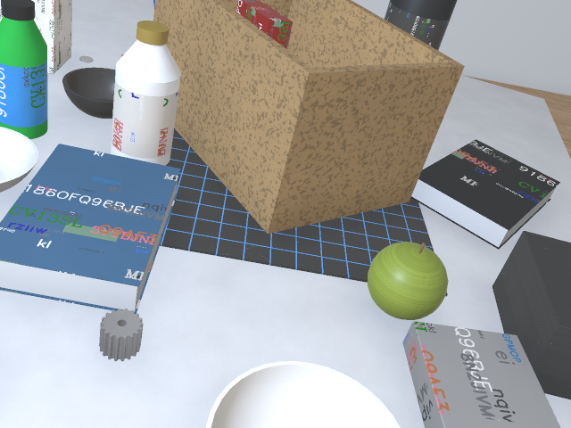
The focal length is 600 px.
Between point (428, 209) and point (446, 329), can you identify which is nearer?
point (446, 329)

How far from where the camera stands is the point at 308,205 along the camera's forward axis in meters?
0.598

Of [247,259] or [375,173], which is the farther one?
[375,173]

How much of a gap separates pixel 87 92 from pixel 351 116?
0.355m

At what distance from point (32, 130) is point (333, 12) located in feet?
1.242

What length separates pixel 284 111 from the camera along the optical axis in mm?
531

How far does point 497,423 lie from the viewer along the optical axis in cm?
42.4

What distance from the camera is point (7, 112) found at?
613 mm

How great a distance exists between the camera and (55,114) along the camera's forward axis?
27.17 inches

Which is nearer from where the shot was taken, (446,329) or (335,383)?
(335,383)

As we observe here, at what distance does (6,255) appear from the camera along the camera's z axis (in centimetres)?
44.3

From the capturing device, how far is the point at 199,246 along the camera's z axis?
550 mm

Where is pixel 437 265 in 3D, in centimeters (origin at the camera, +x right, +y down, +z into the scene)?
(12.8, 4.3, 50.4)

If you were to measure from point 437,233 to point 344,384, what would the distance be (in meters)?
0.297

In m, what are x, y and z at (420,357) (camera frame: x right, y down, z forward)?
(0.106, 0.112, 0.467)

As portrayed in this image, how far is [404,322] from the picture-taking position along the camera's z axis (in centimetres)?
53.1

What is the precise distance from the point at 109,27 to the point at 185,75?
34.6cm

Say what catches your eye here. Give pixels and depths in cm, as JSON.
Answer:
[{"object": "bowl", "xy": [91, 88], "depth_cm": 73.4}, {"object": "book", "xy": [484, 192], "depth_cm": 70.3}, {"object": "gear", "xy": [120, 334], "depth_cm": 41.8}]
